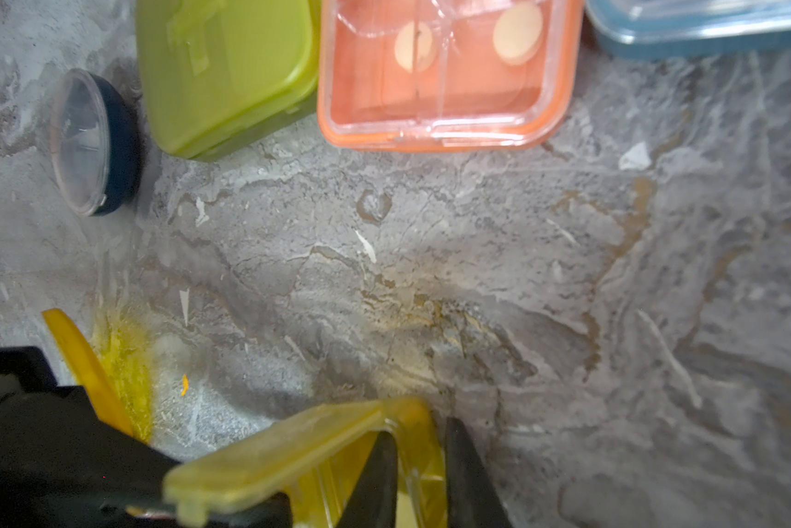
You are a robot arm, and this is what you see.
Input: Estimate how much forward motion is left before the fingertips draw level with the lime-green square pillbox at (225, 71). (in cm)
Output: Roughly 6.1 centimeters.
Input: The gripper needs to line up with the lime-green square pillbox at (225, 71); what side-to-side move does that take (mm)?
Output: Looks like 71 millimeters to the left.
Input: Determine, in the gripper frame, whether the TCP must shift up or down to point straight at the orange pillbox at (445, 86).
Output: The gripper should go up.
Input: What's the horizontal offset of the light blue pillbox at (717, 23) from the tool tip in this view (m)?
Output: About 0.049 meters to the right, I think.
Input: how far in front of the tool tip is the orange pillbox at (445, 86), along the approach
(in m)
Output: Roughly 0.027 meters ahead of the tips.
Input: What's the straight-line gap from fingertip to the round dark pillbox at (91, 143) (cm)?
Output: 23.4 centimeters, roughly.
